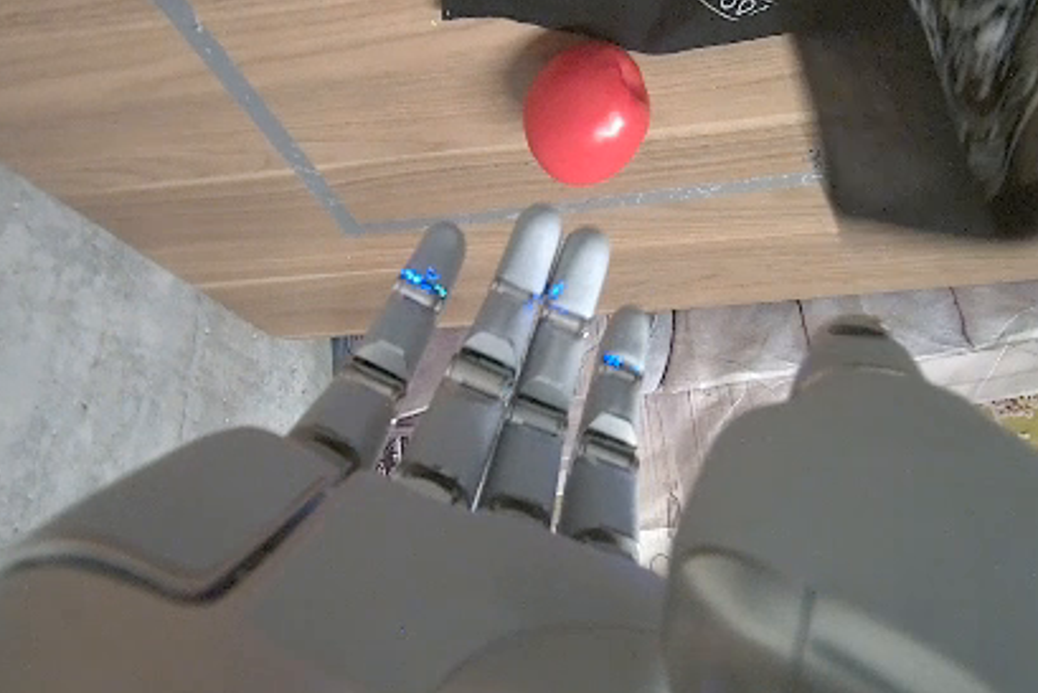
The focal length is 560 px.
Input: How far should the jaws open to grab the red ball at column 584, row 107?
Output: ~0.079 metres
